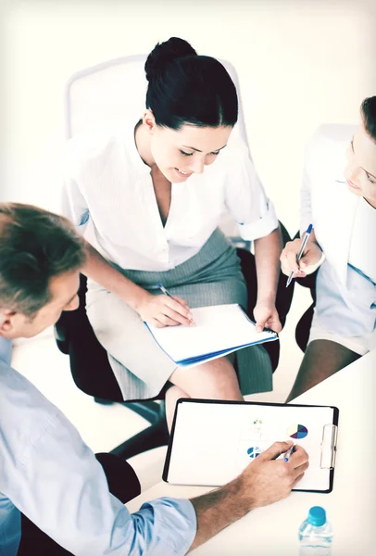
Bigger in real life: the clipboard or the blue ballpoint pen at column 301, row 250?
clipboard
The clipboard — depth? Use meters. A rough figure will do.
1.8
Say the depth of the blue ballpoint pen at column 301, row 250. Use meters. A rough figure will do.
2.1
